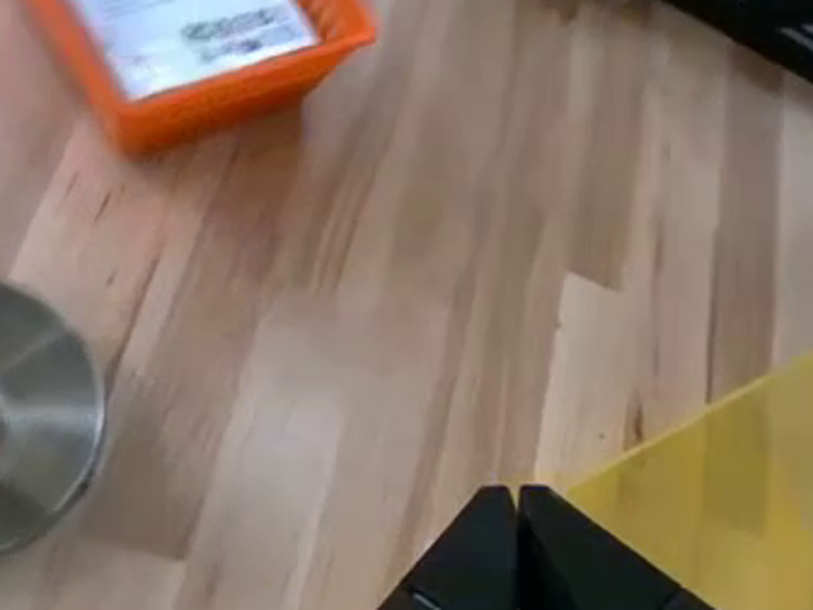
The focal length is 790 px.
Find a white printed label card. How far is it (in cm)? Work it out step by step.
Position in the image: (192, 13)
Edges: (85, 24), (308, 24)
Size in pixels = 308 - 85 = 223 px
Real size ≈ 8.5 cm
Depth = focal length * real size / size in pixels = 790 * 8.5 / 223 = 30.1 cm
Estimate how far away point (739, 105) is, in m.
0.476
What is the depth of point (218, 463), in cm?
29.9
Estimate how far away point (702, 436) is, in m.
0.396
